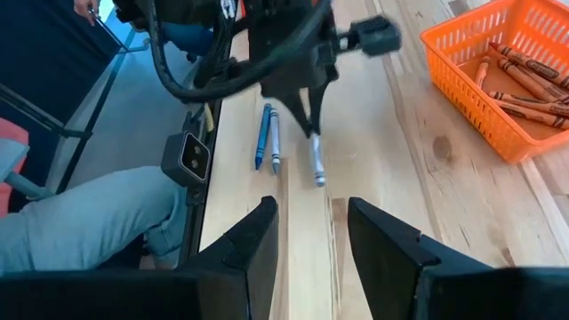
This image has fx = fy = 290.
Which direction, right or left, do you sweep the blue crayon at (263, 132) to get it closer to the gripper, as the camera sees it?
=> right
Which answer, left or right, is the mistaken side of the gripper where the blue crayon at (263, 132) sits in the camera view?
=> right
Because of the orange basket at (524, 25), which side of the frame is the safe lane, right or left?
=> left
